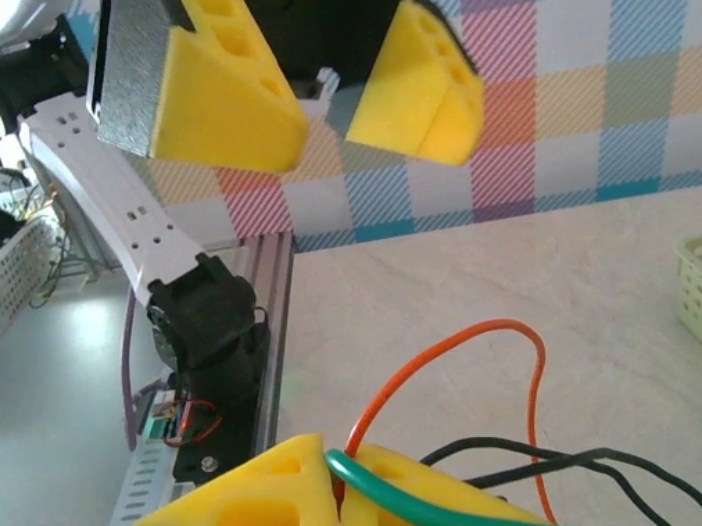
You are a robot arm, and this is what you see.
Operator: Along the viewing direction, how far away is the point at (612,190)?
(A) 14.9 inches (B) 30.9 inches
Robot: B
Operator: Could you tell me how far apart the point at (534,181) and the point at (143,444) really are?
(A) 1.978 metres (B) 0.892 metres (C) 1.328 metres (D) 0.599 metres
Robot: D
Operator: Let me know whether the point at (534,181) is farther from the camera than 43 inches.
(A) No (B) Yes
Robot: A
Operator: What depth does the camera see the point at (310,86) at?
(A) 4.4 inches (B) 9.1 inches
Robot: B
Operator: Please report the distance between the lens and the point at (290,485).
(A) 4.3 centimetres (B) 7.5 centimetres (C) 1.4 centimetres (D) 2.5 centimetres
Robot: B
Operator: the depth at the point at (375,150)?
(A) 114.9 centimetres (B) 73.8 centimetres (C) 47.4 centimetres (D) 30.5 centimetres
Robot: B
